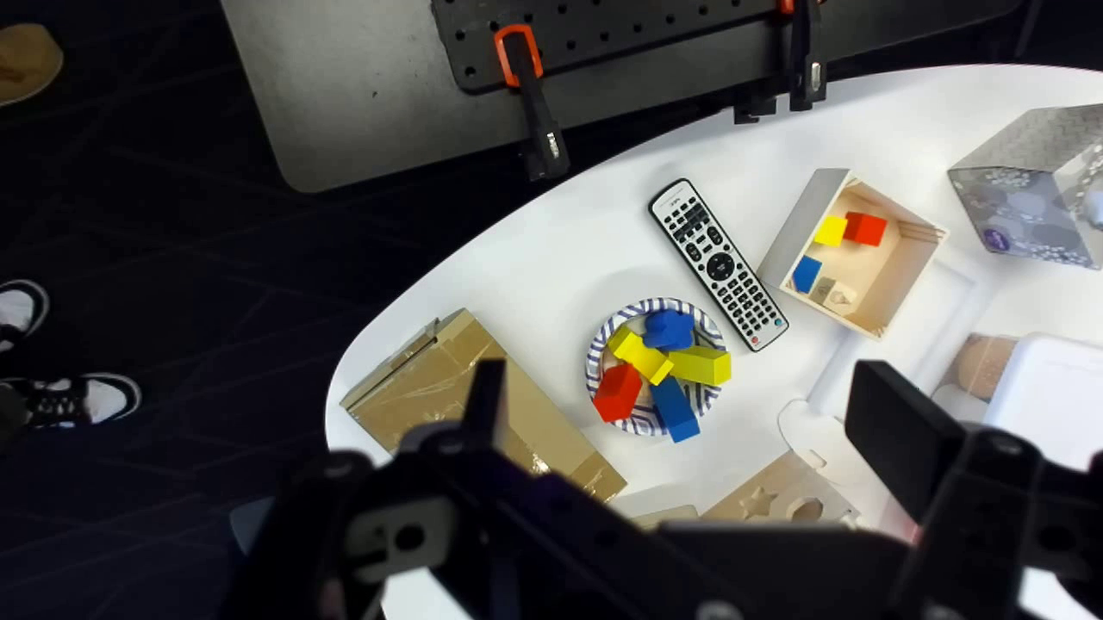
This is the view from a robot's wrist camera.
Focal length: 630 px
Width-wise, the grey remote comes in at 50 millimeters.
